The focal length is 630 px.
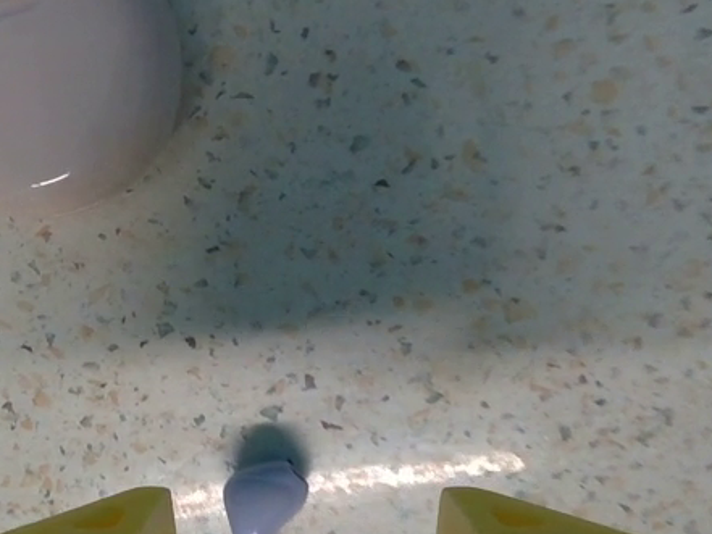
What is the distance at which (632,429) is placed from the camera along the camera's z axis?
0.125 m

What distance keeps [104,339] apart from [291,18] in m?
0.069

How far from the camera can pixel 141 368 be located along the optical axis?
0.398 ft

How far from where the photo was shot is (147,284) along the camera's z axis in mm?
118

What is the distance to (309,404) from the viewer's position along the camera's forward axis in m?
0.123

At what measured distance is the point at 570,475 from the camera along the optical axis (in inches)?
5.01

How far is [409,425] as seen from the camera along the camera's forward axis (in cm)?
12.5

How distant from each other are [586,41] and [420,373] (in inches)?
2.56

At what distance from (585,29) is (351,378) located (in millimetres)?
74

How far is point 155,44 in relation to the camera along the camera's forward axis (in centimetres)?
9.4

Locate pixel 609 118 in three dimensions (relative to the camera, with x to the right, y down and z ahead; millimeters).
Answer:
(43, -25, 113)

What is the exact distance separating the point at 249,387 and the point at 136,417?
0.024 meters

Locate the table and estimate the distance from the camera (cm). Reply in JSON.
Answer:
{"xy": [585, 133], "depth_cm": 11.3}

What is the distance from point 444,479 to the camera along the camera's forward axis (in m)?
0.127

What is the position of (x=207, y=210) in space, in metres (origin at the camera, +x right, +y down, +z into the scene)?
(-0.027, -0.010, 0.115)
